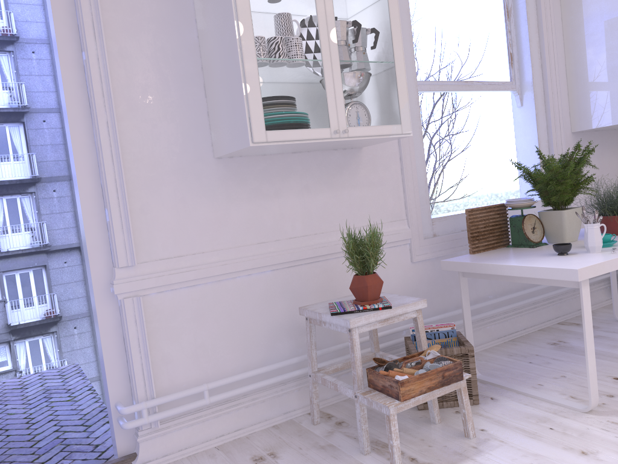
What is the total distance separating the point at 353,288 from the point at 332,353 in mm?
620

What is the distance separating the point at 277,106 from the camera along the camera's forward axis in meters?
2.09

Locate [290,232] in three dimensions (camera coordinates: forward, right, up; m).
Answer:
(2.57, -0.09, 0.00)

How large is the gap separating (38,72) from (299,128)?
3952 mm

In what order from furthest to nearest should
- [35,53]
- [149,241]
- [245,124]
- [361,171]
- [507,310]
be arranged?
[35,53]
[507,310]
[361,171]
[149,241]
[245,124]

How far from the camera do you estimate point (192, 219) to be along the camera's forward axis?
2.33 metres

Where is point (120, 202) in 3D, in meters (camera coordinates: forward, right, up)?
(2.15, -0.76, 0.12)

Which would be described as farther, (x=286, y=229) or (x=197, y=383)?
(x=286, y=229)

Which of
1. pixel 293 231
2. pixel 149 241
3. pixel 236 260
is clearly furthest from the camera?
pixel 293 231

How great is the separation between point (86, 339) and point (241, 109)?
3.99m

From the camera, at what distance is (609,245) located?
2.48 metres

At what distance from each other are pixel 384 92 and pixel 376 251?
2.38 ft

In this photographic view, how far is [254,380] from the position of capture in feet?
8.13

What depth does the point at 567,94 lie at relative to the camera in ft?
12.1

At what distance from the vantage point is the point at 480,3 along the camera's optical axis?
3452 mm

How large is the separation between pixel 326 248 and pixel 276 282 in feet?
1.03

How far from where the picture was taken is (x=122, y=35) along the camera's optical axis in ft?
7.14

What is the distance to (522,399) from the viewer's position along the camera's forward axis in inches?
94.6

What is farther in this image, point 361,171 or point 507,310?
point 507,310

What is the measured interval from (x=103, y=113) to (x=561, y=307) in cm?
309

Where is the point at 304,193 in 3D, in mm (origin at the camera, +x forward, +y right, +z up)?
(2614, -22, 187)

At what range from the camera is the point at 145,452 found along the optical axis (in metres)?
2.20
